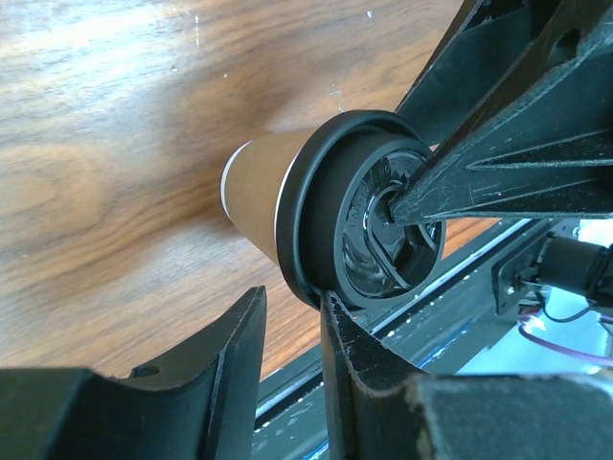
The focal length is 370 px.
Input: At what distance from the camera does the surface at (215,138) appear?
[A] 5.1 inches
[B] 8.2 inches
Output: [B]
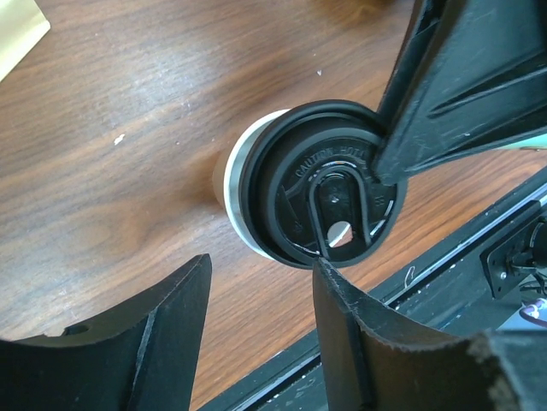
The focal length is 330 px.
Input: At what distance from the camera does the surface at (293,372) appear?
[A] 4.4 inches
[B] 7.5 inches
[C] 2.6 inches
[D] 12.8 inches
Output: [D]
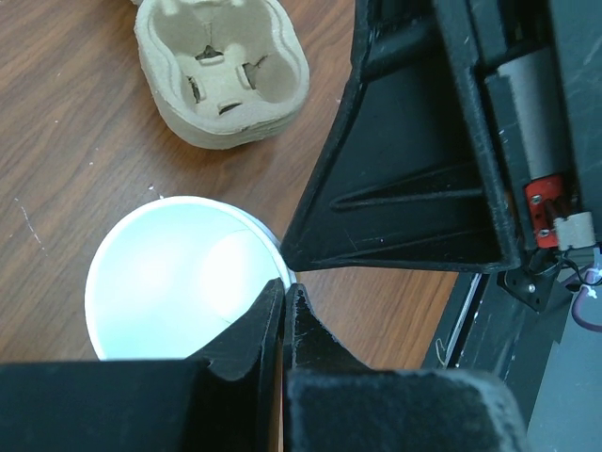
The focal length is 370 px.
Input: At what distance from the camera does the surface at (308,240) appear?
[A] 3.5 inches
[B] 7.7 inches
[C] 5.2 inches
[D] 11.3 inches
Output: [C]
